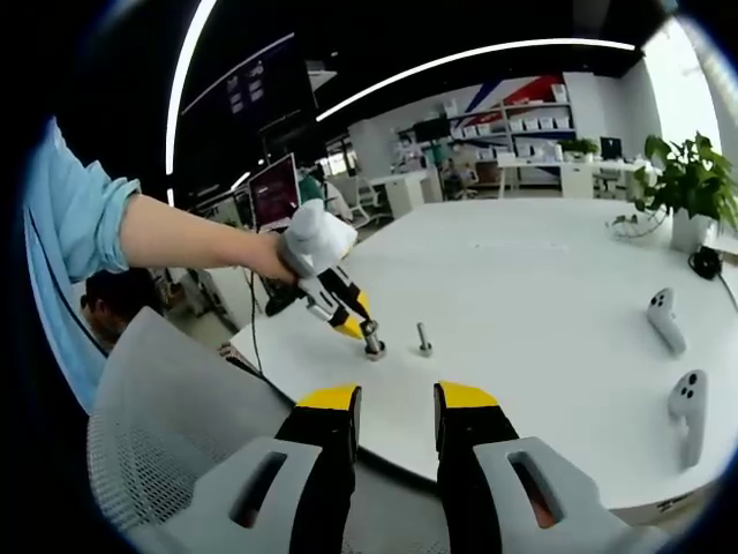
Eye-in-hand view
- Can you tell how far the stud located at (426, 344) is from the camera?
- Its depth is about 14.0 in.
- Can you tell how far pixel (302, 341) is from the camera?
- Its depth is about 19.3 in.
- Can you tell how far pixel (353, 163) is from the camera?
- Its depth is about 243.7 in.
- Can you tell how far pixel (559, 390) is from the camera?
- Its depth is about 8.9 in.
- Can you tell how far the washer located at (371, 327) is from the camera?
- Its depth is about 14.7 in.
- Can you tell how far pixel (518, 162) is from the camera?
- Its depth is about 102.0 in.
